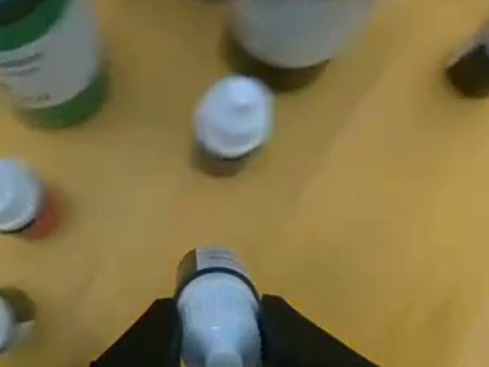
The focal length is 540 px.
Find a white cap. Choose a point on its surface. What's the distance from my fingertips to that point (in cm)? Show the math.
Where the fingertips would meet: at (223, 326), depth ≈ 11.0 cm
White cap: at (233, 114), depth ≈ 12.5 cm
Forward = object depth - fingertip depth = 12.5 - 11.0 = 1.5 cm
Right of the fingertips ≈ 0.4 cm
Down from the fingertips ≈ -4.6 cm
Total distance = √(forward² + right² + down²) = √(1.5² + 0.4² + (-4.6)²) = 4.9 cm
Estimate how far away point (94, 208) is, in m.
0.164
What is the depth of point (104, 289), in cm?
16.1
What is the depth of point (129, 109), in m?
0.167
